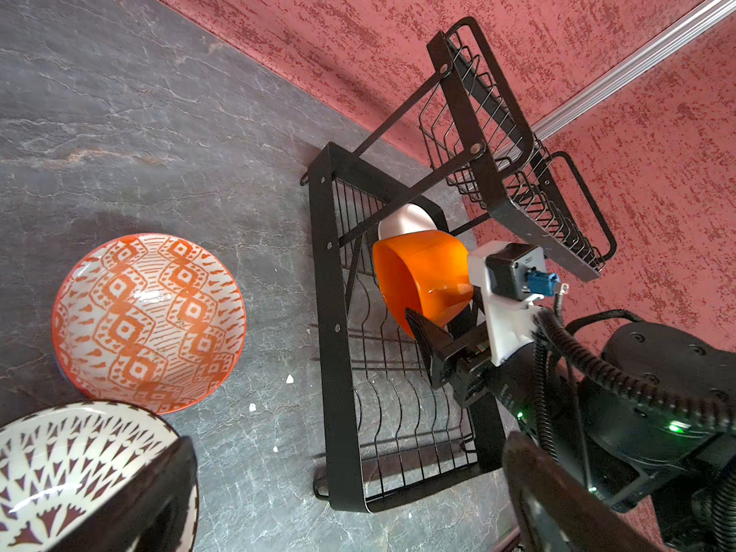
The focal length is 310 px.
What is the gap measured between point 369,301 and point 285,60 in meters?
0.416

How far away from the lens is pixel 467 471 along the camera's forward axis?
0.431 meters

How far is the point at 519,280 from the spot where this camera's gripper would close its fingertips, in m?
0.176

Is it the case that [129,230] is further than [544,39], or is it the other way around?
[544,39]

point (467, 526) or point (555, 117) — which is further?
point (555, 117)

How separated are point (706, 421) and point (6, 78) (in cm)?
53.2

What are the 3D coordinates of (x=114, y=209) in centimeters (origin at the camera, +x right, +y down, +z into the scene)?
(-23.4, -5.7, 27.2)

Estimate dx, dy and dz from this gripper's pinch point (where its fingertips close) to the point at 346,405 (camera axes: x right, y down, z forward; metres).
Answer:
(-0.015, 0.064, 0.200)

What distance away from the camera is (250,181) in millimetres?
395

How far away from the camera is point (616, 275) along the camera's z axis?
687 mm

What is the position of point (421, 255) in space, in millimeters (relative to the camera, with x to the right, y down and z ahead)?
(53, -20, 319)

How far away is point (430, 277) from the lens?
311mm

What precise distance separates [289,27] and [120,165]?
35.4 cm

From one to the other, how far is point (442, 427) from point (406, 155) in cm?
55.8

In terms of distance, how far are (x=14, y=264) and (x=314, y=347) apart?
265 millimetres

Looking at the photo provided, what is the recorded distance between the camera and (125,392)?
20.0 cm

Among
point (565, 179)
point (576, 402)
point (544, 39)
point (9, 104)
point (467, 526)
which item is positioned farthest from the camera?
point (565, 179)

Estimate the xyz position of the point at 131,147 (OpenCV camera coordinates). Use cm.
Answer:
(-24.3, -12.2, 30.3)

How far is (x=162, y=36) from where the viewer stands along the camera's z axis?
1.253 ft

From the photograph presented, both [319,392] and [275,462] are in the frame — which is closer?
[275,462]

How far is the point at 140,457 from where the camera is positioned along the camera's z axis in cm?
18.1

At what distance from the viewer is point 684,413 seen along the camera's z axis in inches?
6.28

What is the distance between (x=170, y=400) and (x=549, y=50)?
812 millimetres

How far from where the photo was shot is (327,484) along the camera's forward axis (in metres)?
0.295

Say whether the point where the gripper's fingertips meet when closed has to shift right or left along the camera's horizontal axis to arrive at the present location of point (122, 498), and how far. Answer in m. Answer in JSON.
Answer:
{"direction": "left", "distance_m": 0.049}

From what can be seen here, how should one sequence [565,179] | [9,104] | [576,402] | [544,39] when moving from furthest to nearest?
1. [565,179]
2. [544,39]
3. [9,104]
4. [576,402]

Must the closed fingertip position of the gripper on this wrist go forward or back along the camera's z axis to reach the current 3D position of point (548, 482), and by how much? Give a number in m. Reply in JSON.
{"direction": "back", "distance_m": 0.017}
